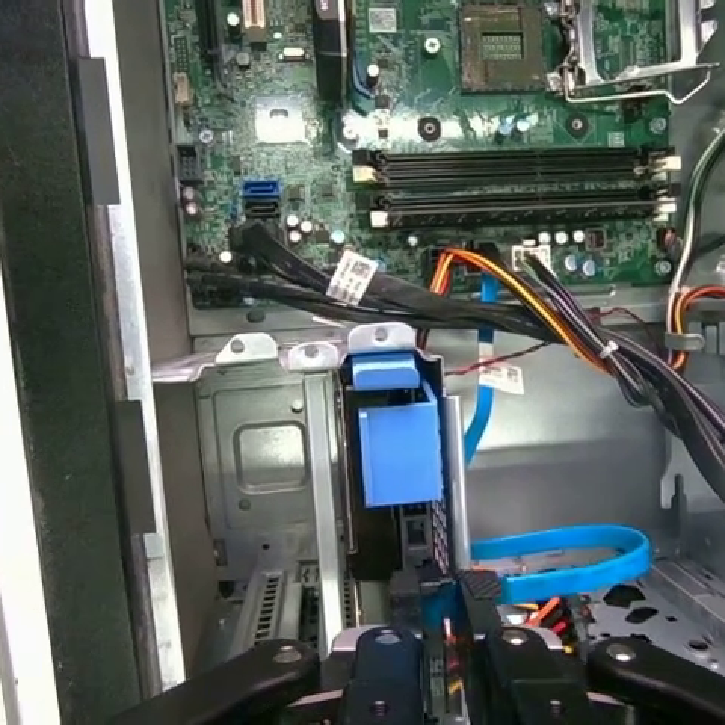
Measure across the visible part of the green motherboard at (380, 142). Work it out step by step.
Actual size ≈ 24.3 cm
Opposite edges: (175, 142), (666, 142)
Apparent size = 666 − 175 = 491 px
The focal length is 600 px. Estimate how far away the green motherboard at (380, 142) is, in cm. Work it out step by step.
Depth = focal length × actual size ÷ apparent size = 600 × 24.3 ÷ 491 = 29.7 cm
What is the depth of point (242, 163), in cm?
28.0
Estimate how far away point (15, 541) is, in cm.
13.1
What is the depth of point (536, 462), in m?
0.331
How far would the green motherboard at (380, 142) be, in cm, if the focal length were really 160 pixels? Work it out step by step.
Depth = focal length × actual size ÷ apparent size = 160 × 24.3 ÷ 491 = 7.9 cm
